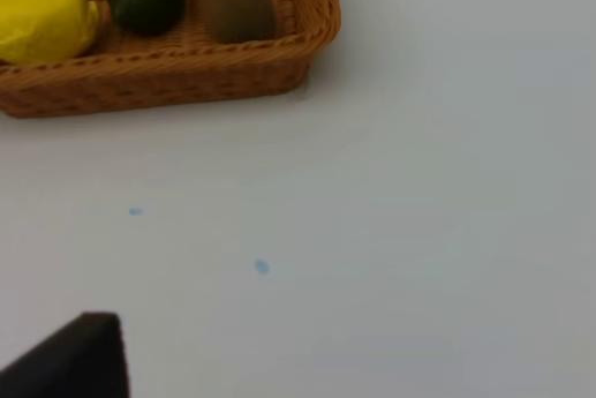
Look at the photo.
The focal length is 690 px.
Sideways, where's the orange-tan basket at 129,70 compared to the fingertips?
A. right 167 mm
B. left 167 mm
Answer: B.
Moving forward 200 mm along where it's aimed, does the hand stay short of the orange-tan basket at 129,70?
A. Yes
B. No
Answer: A.
